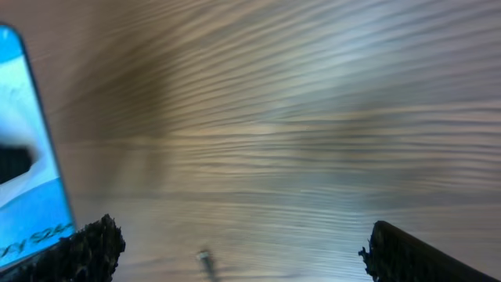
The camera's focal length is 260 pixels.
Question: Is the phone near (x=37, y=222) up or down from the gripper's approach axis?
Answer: It's down.

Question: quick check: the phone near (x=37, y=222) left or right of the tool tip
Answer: Hmm, left.

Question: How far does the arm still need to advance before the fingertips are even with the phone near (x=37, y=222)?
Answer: Something like 5.3 cm.

